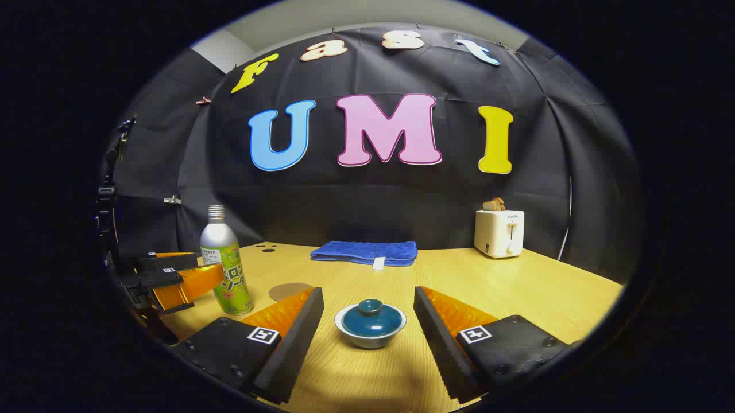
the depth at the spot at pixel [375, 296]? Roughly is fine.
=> 33 cm, roughly.
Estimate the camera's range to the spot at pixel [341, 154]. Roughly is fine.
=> It's roughly 63 cm from the lens.
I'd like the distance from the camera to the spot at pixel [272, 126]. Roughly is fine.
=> 60 cm or so.
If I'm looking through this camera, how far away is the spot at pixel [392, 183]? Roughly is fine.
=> Roughly 65 cm from the viewpoint.
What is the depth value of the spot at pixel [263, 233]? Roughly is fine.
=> Somewhere near 77 cm.
